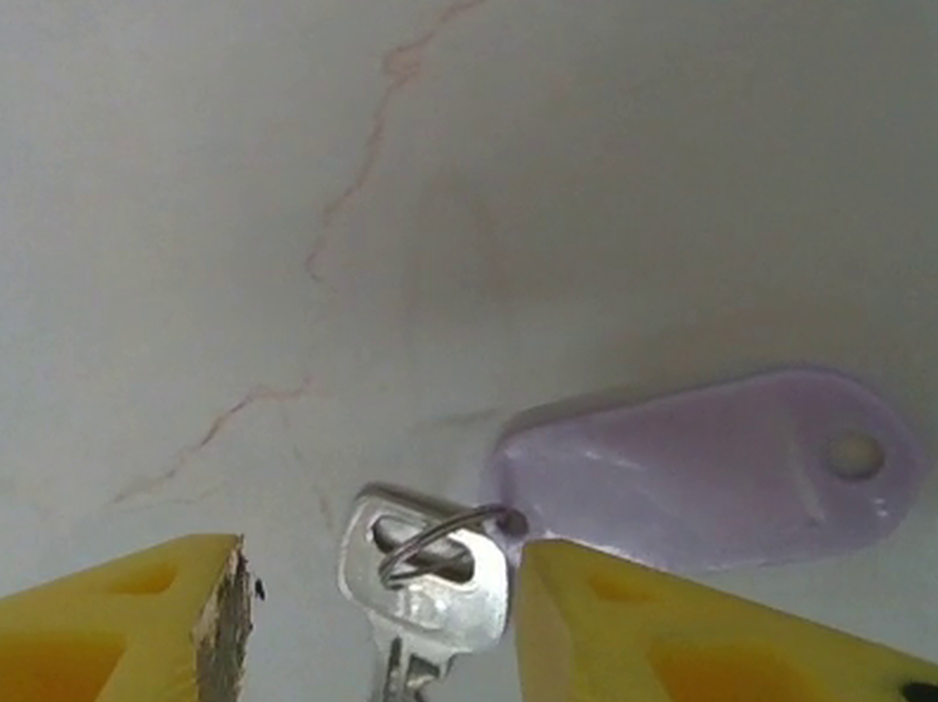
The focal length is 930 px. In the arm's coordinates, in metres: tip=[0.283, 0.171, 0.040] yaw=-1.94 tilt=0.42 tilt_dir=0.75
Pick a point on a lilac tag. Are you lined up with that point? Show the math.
Lilac tag: at (709, 471)
Spot straight below the gripper: (461, 462)
Error right in the image ≈ 0.029 m
Error up in the image ≈ 0.005 m
Image right, in the arm's axes = (cos(yaw), sin(yaw)) = (cos(-1.94), sin(-1.94)) = (-0.361, -0.933)
Image up, in the arm's axes = (-sin(yaw), cos(yaw)) = (0.933, -0.361)
Move = error right × image right + error up × image up = 0.029 × (-0.361, -0.933) + 0.005 × (0.933, -0.361) = (-0.006, -0.029) m
New position = tip + move = (0.283, 0.171) + (-0.006, -0.029) = (0.277, 0.142) m
Distance to move = √((-0.006)² + (-0.029)²) = 0.030 m
Lined up (within 0.02 m)? 0.030 ≥ 0.02, so no
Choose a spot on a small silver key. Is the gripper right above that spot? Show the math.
Small silver key: at (424, 618)
Spot straight below the gripper: (461, 462)
Error right in the image ≈ -0.005 m
Error up in the image ≈ -0.026 m
Image right, in the arm's axes = (cos(yaw), sin(yaw)) = (cos(-1.94), sin(-1.94)) = (-0.361, -0.933)
Image up, in the arm's axes = (-sin(yaw), cos(yaw)) = (0.933, -0.361)
Move = error right × image right + error up × image up = -0.005 × (-0.361, -0.933) + (-0.026) × (0.933, -0.361) = (-0.022, 0.014) m
New position = tip + move = (0.283, 0.171) + (-0.022, 0.014) = (0.261, 0.185) m
Distance to move = √((-0.022)² + 0.014²) = 0.026 m
Lined up (within 0.02 m)? 0.026 ≥ 0.02, so no
